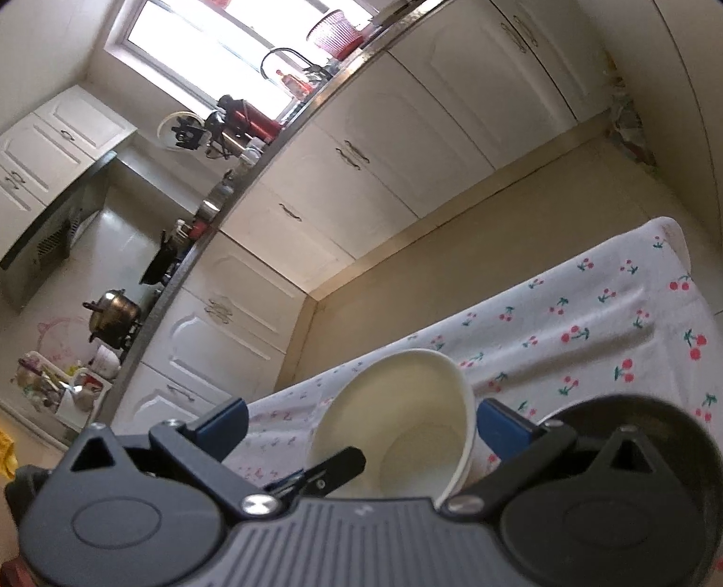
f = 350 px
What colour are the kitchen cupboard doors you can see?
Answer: The cupboard doors are white.
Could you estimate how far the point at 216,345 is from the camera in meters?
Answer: Depth: 1.36m.
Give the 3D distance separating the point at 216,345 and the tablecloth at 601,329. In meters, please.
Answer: Roughly 1.42m.
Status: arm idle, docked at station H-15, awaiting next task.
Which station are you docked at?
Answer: Station H-15
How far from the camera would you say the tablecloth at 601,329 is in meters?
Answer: The camera is 0.15m from the tablecloth at 601,329.
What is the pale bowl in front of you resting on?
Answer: The cherry-patterned tablecloth
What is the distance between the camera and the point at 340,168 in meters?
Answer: Somewhere near 1.26m.
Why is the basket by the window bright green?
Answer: The basket by the window isn't green; it's pink.
